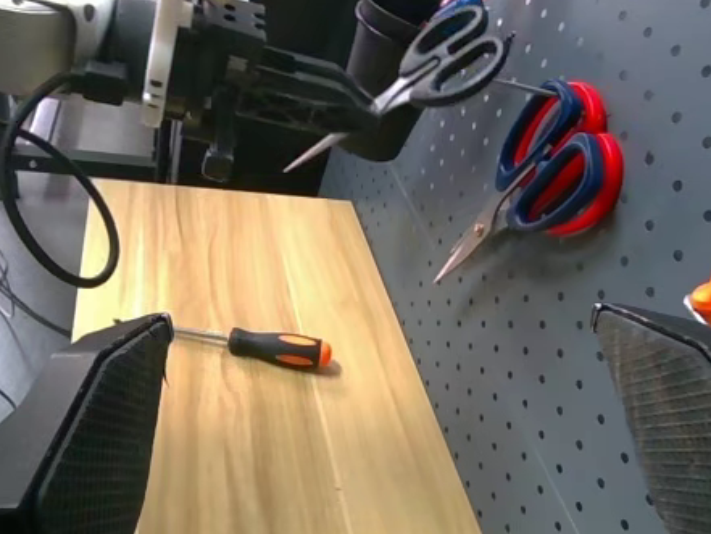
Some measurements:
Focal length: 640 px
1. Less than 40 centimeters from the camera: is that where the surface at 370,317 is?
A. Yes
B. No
B
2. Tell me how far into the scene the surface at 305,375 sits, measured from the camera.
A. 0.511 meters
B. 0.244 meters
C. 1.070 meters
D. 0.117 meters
A
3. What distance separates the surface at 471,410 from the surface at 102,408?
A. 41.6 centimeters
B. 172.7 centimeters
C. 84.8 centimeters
A
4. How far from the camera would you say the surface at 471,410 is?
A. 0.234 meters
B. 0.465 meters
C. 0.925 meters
B
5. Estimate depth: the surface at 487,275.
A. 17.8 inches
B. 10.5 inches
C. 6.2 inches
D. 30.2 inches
A
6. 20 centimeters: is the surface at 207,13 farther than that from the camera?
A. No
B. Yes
B
